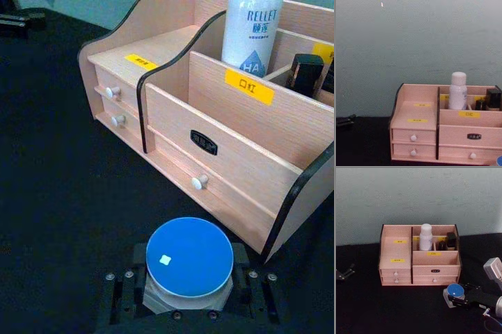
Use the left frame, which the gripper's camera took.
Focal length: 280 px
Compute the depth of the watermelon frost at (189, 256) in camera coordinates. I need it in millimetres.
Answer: 145 millimetres
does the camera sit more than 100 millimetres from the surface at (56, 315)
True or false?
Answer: true
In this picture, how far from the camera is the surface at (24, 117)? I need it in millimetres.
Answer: 382 millimetres
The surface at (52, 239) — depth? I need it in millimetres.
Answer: 243 millimetres
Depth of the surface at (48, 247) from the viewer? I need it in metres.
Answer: 0.238 metres
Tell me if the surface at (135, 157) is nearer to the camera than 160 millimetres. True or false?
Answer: false
